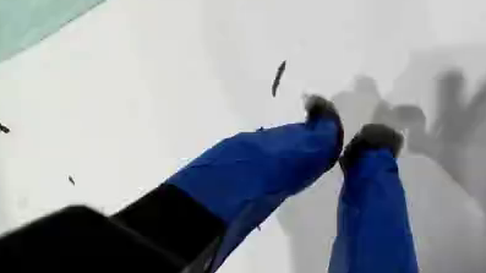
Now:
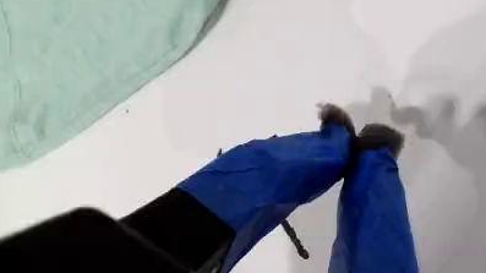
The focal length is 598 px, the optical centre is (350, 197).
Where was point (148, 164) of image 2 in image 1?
[171, 58]
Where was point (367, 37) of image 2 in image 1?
out of view
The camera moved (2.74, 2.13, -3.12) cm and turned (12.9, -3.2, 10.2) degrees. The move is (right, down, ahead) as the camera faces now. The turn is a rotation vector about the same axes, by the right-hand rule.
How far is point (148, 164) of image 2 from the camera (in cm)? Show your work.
In image 1: (171, 58)
Lens distortion: small
Corrected for the turn = (171, 58) rotated by (-12.9, 3.2, -10.2) degrees = (201, 225)
Parallax in y = 225 − 164 = 61 px
Pixels from centre = 225 − 197 = 28 px
Depth = (focal length × move down − pixels from centre × move ahead) ÷ parallax = (598 × 2.13 − 28 × (-3.12)) ÷ 61 = (1273.74 − (-87.36)) ÷ 61 = 1361.1 ÷ 61 = 22.3 cm
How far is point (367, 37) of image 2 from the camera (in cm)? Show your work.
In image 1: out of view, so can't triangulate
Depth ≈ 16.1 cm
